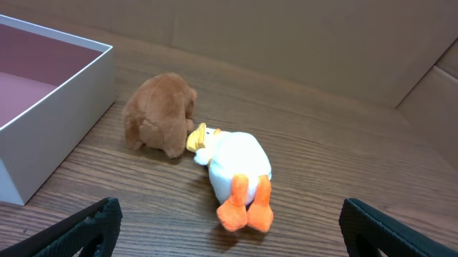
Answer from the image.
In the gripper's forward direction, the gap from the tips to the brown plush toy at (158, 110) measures 19.0 centimetres.
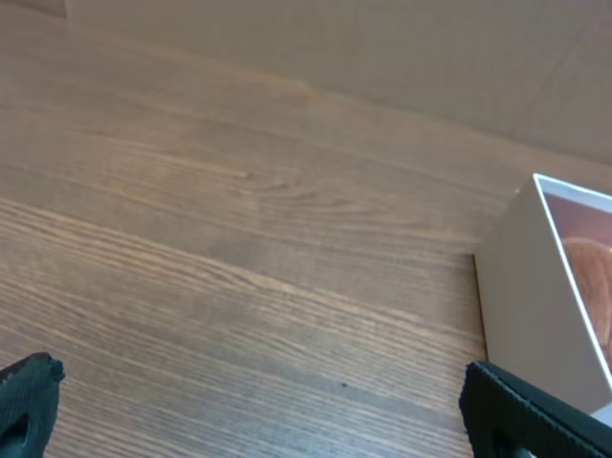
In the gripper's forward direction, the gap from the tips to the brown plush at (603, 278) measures 14.3 centimetres.
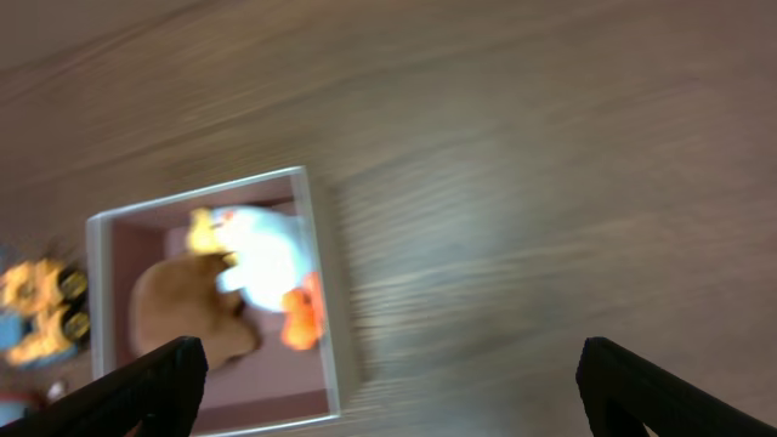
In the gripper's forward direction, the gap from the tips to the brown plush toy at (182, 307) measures 19.8 centimetres.
